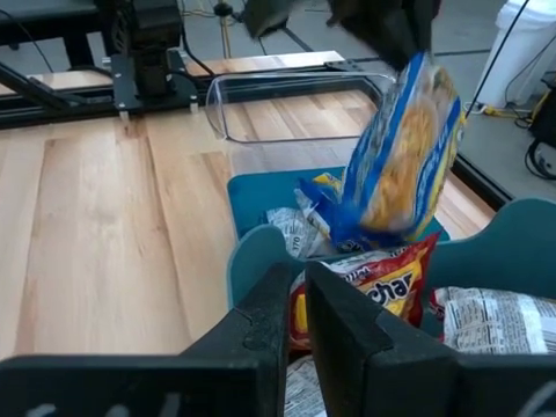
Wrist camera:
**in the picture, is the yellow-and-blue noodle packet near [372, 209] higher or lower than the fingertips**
higher

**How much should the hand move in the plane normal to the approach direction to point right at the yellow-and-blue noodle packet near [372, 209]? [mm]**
70 mm right, 43 mm down

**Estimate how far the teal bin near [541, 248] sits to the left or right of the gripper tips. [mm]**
207 mm right

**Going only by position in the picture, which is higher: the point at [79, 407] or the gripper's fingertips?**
the gripper's fingertips

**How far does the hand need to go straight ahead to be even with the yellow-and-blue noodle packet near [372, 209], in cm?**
about 17.0 cm

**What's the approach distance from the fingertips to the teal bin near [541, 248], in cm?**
about 16.9 cm

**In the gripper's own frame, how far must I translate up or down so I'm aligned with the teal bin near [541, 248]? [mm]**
75 mm down

